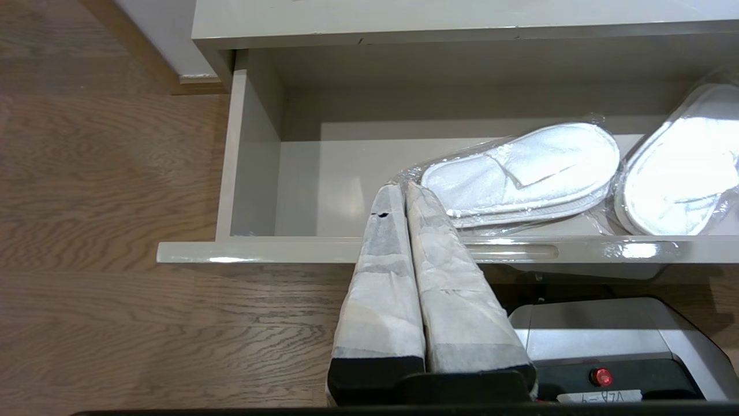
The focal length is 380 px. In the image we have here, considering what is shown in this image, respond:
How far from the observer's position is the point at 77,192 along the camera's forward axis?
101.4 cm

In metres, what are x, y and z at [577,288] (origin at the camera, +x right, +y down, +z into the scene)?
(0.384, 0.133, 0.699)

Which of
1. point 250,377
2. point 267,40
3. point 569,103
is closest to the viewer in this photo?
point 267,40

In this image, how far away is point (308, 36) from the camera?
38.1 centimetres

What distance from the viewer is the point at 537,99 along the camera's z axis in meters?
0.57

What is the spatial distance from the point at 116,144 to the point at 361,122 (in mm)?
836

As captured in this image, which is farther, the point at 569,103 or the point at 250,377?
the point at 250,377

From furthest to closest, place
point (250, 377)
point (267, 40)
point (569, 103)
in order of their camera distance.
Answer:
point (250, 377) > point (569, 103) > point (267, 40)

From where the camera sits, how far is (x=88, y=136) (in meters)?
1.06

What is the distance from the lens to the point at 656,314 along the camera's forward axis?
2.047ft

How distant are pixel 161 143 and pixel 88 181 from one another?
0.22 meters

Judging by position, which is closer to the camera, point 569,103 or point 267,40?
point 267,40

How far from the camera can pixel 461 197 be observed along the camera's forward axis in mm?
511

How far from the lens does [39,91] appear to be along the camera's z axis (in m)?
1.11

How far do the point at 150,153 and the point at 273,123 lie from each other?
0.68m

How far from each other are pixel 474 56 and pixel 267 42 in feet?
0.91

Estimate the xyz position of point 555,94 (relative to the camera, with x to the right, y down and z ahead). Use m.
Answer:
(0.282, -0.186, 0.575)

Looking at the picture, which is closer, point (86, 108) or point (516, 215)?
point (516, 215)

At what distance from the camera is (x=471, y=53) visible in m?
0.50

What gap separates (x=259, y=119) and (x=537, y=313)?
534mm

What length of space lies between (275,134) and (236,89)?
0.388 feet

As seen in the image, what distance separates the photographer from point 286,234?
54.7 cm

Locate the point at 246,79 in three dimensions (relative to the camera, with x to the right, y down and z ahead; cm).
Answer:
(-14.4, -15.8, 43.5)
